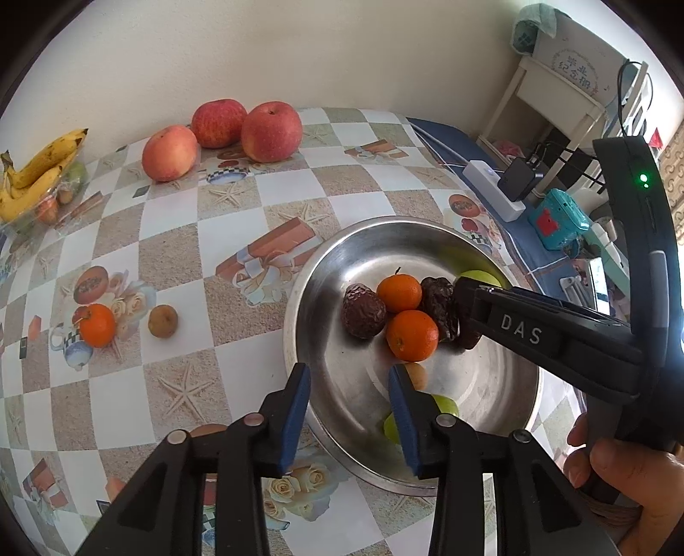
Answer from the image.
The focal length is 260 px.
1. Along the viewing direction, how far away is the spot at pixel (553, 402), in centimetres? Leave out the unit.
21.5
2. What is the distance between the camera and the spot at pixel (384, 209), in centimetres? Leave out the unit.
26.5
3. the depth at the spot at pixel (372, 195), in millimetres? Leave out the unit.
269
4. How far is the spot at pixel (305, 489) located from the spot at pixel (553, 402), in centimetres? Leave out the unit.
27.6
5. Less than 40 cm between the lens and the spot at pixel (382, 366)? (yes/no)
Yes.
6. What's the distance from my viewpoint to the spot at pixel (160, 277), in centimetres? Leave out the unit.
18.8
